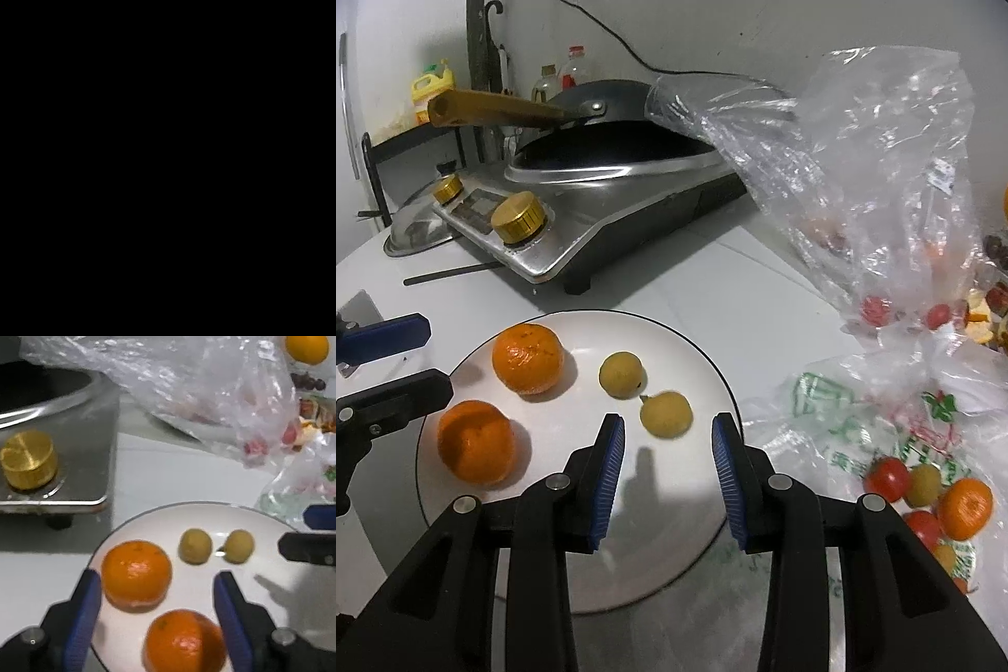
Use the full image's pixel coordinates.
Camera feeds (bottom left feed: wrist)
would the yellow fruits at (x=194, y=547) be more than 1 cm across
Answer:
yep
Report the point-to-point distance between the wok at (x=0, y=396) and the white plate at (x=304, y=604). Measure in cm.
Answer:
33.8
